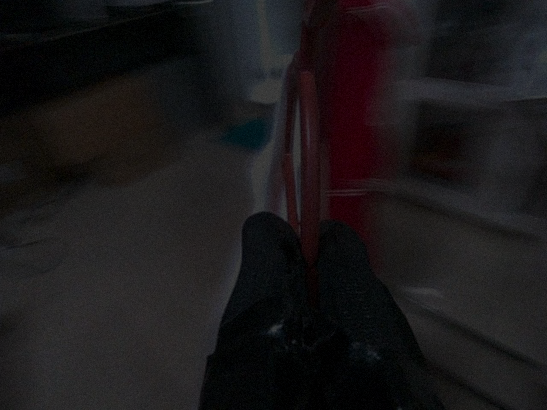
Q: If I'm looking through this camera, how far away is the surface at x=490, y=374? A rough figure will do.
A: 798 mm.
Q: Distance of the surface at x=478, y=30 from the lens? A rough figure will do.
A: 903 mm.
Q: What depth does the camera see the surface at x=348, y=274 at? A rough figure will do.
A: 71 mm.
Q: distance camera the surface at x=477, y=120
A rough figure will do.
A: 978 mm.
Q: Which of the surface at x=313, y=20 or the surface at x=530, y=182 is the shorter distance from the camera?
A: The surface at x=313, y=20.
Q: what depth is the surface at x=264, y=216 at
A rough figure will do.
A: 94 mm.
